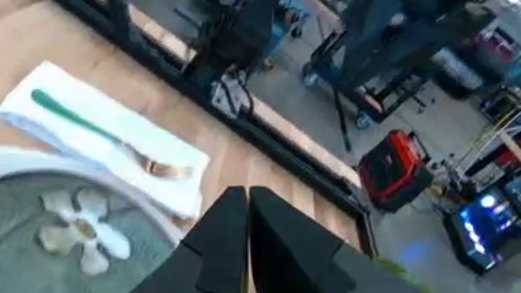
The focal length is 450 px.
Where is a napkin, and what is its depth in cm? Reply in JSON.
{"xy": [175, 194], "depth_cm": 51.3}
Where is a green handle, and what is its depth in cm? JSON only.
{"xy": [47, 102], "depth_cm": 49.4}
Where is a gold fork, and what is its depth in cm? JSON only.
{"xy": [160, 169], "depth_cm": 52.9}
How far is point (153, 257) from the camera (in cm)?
41.4
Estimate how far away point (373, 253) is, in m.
0.692
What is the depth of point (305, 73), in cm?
362.8
